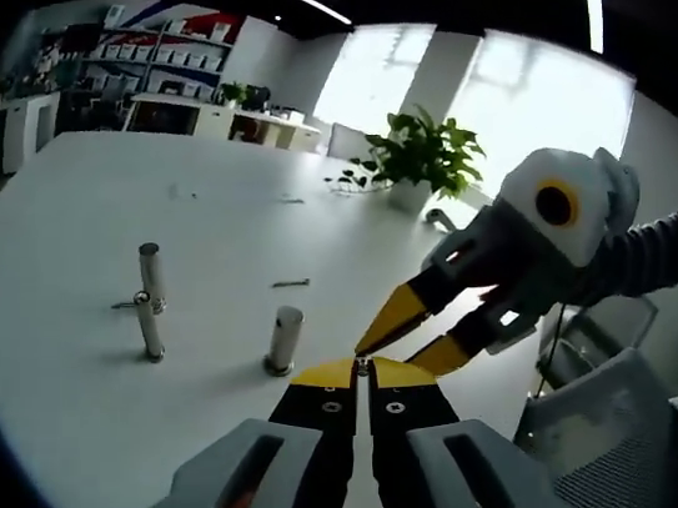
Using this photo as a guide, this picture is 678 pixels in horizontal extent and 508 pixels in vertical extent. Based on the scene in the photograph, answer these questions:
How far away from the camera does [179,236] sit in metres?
0.319

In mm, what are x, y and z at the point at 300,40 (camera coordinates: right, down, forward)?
(-924, -4528, 4259)

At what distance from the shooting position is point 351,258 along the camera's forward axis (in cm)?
43.9

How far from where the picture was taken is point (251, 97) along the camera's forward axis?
3042mm

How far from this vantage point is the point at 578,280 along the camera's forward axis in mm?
110

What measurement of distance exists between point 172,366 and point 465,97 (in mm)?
3049

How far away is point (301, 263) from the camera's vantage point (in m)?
0.374

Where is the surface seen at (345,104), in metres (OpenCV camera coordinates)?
(0.066, -2.247, 3.532)

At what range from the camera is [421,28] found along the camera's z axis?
2.446 metres

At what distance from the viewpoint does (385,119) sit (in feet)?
9.973

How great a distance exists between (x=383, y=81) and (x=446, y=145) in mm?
3000

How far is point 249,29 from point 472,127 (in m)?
4.550

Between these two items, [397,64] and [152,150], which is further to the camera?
[397,64]

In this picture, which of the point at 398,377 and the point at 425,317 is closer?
the point at 398,377

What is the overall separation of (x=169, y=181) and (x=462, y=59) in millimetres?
3024

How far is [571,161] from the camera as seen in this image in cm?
9.2

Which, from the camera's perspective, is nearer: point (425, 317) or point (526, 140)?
point (425, 317)

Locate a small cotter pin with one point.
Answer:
(363, 366)
